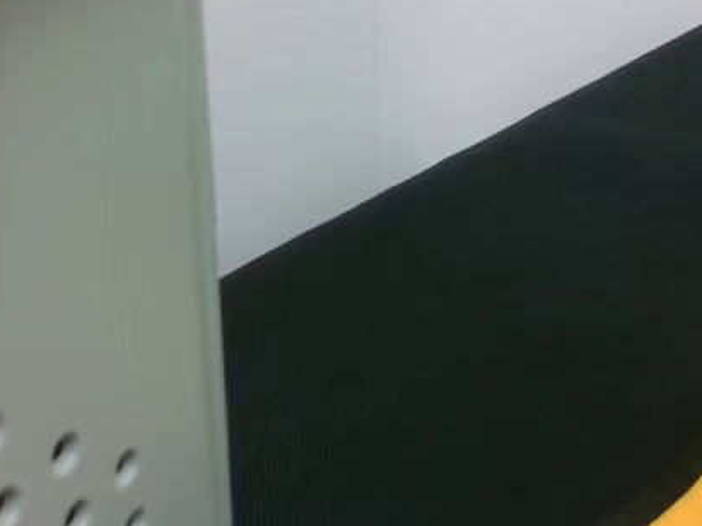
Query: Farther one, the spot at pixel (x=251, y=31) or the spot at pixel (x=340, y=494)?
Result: The spot at pixel (x=251, y=31)
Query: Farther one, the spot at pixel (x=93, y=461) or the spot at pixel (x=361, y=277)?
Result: The spot at pixel (x=361, y=277)
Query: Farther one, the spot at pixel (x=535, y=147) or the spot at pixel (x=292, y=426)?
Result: The spot at pixel (x=535, y=147)
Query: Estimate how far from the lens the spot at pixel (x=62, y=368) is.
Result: Approximately 11.5 centimeters
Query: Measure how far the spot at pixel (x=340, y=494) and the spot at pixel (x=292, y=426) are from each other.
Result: Approximately 3.5 centimeters
